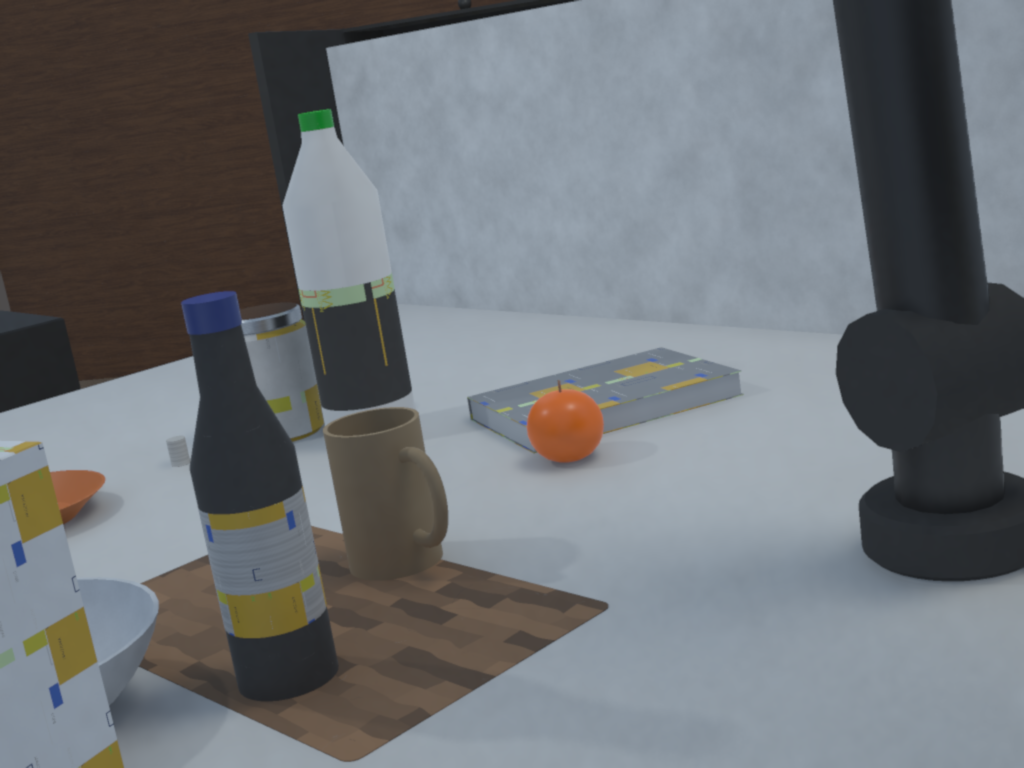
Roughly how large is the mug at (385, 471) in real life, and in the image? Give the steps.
Real span: about 12.3 cm
Edge pixels: (374, 409), (406, 576)
Span in the image = sqrt((406 - 374)^2 + (576 - 409)^2) = 170 px
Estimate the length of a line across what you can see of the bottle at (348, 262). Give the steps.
Real span: about 8.5 cm
Edge pixels: (296, 272), (388, 256)
Span in the image = sqrt((388 - 296)^2 + (272 - 256)^2) = 93 px
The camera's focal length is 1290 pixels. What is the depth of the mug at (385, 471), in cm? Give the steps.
Distance = focal length * real span / span in the image = 1290 * 12.3 / 170 = 93.3 cm
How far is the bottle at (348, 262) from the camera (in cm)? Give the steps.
Distance = focal length * real span / span in the image = 1290 * 8.5 / 93 = 117.9 cm
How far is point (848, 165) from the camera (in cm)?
129.4
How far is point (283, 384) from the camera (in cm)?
125.0
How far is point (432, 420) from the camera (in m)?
1.270
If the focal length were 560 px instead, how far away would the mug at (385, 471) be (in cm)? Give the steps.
Distance = focal length * real span / span in the image = 560 * 12.3 / 170 = 40.5 cm
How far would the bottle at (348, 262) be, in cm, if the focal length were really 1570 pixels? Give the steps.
Distance = focal length * real span / span in the image = 1570 * 8.5 / 93 = 143.5 cm
